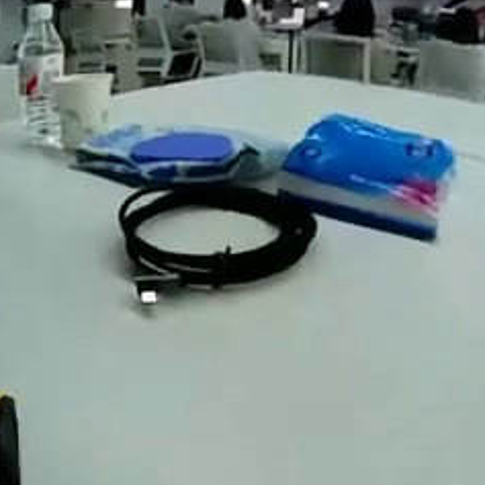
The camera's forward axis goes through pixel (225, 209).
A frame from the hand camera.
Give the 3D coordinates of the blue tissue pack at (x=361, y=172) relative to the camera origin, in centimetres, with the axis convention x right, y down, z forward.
(7.6, -2.9, 32.0)
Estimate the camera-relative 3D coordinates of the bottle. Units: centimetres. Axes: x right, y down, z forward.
(-27.1, -19.8, 45.7)
